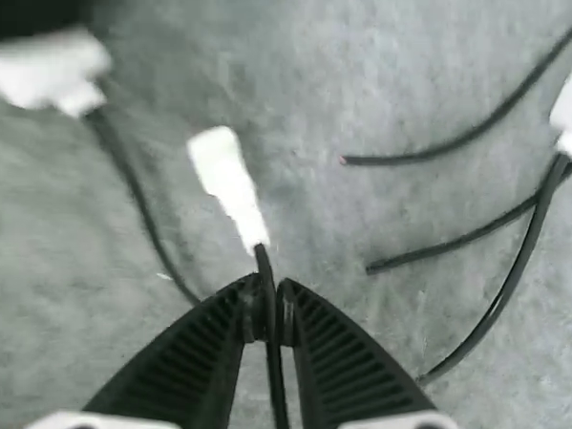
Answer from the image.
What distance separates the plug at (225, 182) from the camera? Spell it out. Fifteen centimetres
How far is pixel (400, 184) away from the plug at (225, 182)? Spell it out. Seven centimetres
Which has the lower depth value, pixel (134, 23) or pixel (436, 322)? Pixel (134, 23)
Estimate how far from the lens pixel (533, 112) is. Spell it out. Nineteen centimetres
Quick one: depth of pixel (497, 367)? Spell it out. Twenty-three centimetres
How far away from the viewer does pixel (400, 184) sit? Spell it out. Eighteen centimetres
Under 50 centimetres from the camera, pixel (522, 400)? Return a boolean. True
